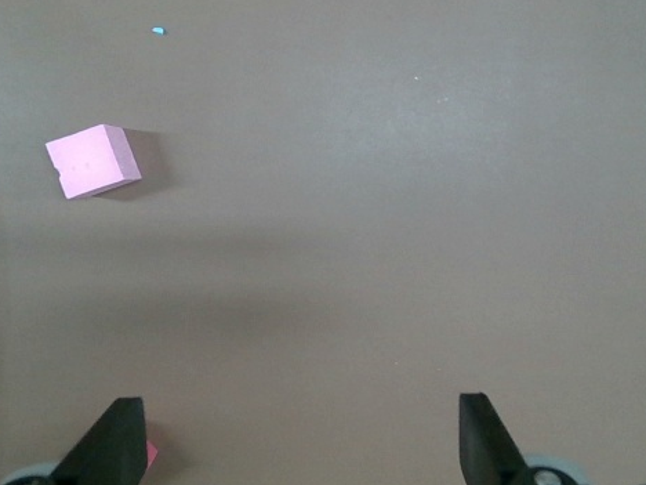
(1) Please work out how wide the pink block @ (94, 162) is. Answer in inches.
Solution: 2.9 in wide.
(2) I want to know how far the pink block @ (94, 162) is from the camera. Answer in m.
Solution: Maybe 0.534 m.
